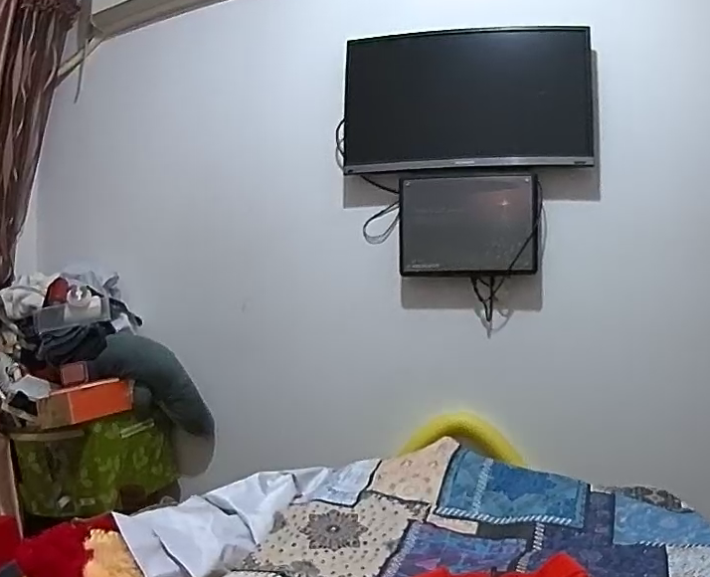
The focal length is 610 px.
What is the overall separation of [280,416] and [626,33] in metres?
1.637

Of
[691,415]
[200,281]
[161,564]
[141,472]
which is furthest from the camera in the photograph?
[200,281]

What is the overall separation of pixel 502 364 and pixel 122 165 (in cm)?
155.7

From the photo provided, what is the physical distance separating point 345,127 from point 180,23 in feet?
2.913

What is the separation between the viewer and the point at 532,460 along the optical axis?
1735 mm

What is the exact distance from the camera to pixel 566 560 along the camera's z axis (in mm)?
658

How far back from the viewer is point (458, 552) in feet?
2.869

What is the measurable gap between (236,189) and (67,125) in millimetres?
921

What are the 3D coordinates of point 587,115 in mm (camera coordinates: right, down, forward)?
(631, -519, 1626)

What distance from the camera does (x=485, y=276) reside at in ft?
5.812

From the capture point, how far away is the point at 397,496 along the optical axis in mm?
1016

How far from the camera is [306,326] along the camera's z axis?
6.398ft

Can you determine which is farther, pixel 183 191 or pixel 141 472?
pixel 183 191

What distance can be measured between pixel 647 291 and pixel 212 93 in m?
1.585

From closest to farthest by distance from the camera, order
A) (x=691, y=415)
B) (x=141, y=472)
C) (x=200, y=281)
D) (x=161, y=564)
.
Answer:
(x=161, y=564)
(x=691, y=415)
(x=141, y=472)
(x=200, y=281)

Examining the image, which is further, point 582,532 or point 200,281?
point 200,281

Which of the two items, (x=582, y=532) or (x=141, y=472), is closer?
(x=582, y=532)

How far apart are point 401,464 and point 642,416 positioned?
935mm

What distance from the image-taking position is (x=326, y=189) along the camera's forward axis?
192.8cm

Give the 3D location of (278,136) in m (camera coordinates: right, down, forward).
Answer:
(-0.264, -0.503, 1.980)

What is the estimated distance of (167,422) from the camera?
205.2cm

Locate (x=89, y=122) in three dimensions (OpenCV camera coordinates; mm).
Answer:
(-1078, -695, 2241)

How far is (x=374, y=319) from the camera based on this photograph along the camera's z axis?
1883 mm
